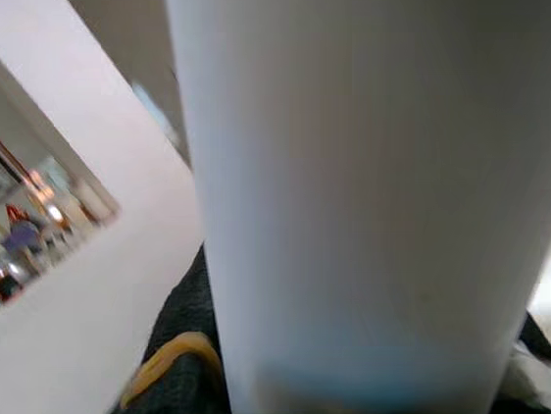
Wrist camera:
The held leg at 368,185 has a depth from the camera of 46 millimetres.
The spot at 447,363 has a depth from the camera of 60 millimetres.
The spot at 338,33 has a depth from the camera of 41 millimetres.
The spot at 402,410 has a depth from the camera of 64 millimetres.
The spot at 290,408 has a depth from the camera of 68 millimetres.
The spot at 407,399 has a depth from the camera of 63 millimetres.
